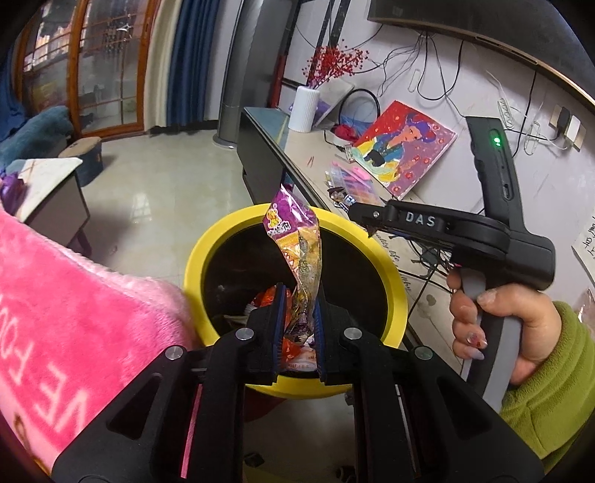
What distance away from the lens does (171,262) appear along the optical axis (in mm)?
807

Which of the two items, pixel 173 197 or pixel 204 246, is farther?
pixel 173 197

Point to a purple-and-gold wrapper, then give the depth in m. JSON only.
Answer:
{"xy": [298, 242], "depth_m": 0.109}

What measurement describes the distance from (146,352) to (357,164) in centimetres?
79.3

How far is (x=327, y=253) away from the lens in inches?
14.75

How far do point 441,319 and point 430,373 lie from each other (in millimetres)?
394

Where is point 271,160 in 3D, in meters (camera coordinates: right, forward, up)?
(-0.090, 0.775, 0.269)

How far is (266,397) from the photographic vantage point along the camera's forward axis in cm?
37.6

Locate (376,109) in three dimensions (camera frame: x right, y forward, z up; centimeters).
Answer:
(32.0, 78.7, 51.8)

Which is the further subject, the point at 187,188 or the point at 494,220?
the point at 187,188

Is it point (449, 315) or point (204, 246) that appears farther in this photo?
point (449, 315)

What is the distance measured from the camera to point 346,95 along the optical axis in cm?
90.2

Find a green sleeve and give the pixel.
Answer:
[550,394]

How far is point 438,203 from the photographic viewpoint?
644mm

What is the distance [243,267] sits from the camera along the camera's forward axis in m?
0.362

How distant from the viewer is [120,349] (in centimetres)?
11.0

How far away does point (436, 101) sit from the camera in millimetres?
556

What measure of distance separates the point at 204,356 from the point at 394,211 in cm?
13.9

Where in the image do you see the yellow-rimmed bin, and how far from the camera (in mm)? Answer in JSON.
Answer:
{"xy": [376, 260], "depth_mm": 317}

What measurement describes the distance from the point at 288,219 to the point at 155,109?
79.68 inches
